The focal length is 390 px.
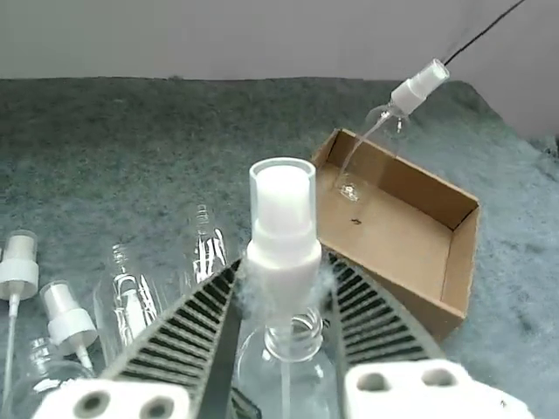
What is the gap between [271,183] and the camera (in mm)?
103

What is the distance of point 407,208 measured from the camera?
401mm

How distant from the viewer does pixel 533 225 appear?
1.438 ft

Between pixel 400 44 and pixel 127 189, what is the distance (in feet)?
1.401

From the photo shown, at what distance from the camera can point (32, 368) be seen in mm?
221

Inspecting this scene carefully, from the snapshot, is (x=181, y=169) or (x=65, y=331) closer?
(x=65, y=331)

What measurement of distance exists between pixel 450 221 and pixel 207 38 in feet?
1.037

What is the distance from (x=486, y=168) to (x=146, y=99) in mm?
414

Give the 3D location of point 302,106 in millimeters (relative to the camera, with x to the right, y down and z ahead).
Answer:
(28, -126, 486)

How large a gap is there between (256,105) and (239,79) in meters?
0.047

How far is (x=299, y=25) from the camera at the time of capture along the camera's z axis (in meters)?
0.462

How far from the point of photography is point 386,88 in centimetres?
58.0

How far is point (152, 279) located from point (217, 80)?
0.283m

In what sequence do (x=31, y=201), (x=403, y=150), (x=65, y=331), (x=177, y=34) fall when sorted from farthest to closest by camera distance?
(x=403, y=150), (x=177, y=34), (x=31, y=201), (x=65, y=331)

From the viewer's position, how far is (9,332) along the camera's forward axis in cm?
23.0

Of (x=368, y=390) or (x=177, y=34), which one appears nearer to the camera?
(x=368, y=390)

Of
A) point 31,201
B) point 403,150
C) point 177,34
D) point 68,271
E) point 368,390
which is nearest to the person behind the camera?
point 368,390

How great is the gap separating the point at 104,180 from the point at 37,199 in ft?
0.165

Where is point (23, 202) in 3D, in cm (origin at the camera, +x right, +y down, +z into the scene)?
(-19.0, -0.5, 29.3)

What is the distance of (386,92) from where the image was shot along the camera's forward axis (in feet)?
1.875

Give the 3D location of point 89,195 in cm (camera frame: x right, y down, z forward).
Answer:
(-15.0, -1.1, 31.2)

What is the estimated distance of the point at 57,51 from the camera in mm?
368

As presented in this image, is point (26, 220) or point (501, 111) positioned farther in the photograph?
point (501, 111)
